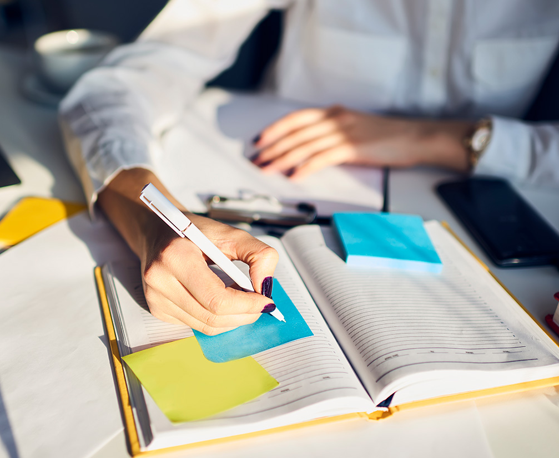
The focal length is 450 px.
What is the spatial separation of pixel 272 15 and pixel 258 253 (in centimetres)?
95

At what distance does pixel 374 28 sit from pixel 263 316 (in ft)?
2.44

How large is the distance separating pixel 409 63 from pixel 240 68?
1.81 feet

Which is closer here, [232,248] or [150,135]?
[232,248]

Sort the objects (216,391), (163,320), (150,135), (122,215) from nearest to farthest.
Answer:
(216,391) < (163,320) < (122,215) < (150,135)

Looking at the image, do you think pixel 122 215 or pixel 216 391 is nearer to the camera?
pixel 216 391

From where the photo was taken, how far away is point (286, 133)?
84cm

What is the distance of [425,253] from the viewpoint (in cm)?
55

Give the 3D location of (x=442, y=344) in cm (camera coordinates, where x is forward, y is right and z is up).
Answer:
(44, 16, -11)

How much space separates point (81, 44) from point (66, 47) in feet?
0.11

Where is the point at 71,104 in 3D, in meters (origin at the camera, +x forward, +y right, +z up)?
(0.79, -0.36, 0.22)

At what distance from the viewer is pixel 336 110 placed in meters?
0.89

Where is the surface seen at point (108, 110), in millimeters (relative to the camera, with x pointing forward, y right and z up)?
(755, -283, 198)

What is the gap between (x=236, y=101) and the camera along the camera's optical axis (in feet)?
3.31

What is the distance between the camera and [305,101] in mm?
1073

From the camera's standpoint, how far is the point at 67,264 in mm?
563

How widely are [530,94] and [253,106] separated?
64 centimetres

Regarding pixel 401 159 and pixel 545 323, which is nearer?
pixel 545 323

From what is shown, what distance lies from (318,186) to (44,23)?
329 centimetres

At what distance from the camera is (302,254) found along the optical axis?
56 centimetres

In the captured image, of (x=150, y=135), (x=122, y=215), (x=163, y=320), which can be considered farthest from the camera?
(x=150, y=135)

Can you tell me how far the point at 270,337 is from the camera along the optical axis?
0.45 meters

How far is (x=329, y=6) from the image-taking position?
95 cm
